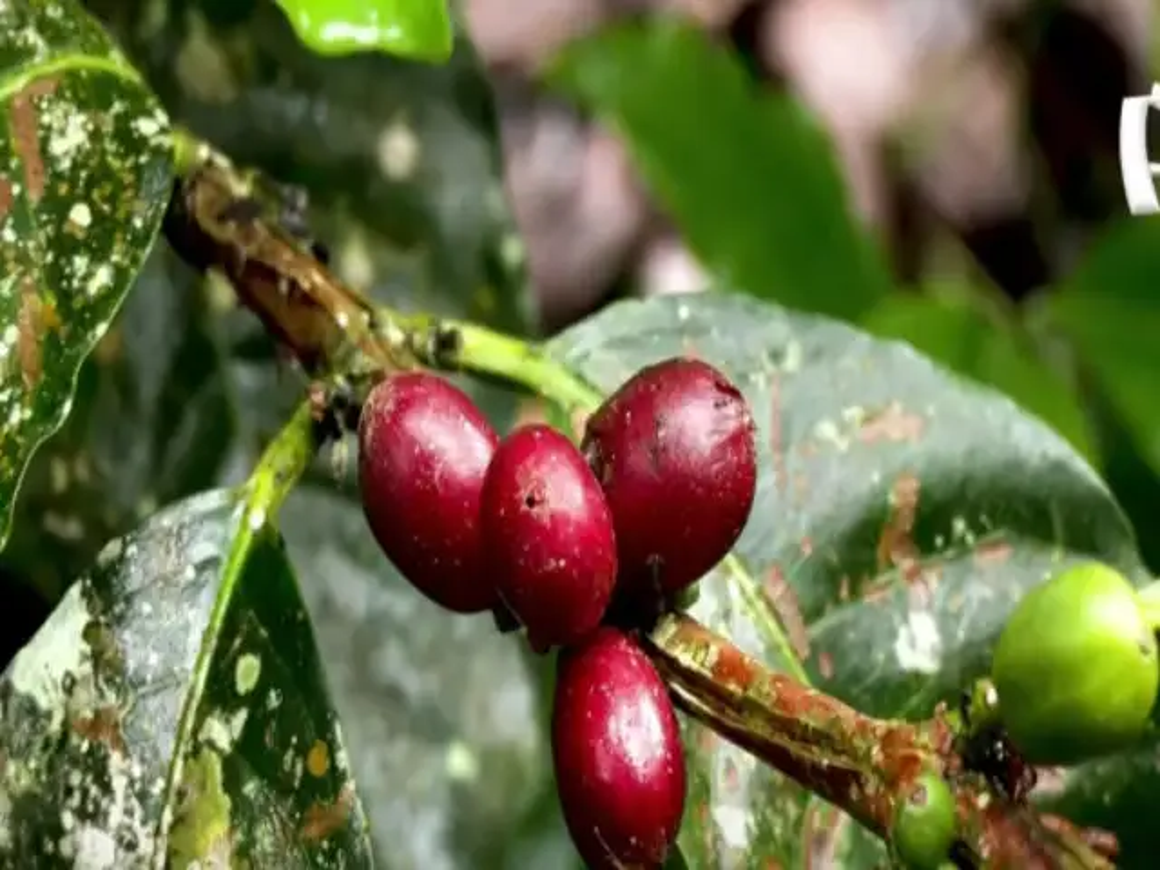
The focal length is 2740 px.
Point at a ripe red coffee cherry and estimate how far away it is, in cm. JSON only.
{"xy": [428, 486], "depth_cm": 17.2}
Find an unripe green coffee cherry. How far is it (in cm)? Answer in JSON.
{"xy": [1075, 667], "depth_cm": 15.1}
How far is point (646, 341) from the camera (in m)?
0.214
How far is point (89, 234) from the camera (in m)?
0.189
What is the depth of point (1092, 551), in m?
0.209
